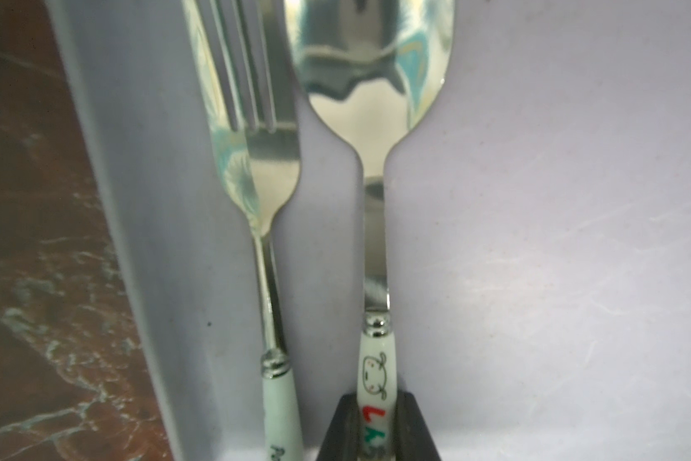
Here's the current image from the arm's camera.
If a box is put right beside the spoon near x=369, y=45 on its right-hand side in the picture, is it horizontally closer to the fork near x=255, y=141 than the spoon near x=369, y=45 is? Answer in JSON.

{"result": "no"}

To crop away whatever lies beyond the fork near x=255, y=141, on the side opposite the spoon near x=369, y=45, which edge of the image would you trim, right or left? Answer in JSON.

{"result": "left"}

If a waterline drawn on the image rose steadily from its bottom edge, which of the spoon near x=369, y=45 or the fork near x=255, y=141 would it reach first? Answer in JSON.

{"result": "the fork"}

